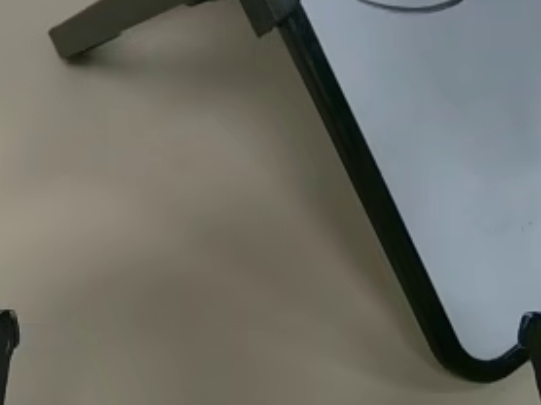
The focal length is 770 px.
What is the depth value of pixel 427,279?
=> roughly 15.0 centimeters
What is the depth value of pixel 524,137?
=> roughly 16.5 centimeters
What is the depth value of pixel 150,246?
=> roughly 16.3 centimeters
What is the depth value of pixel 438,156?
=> roughly 15.4 centimeters
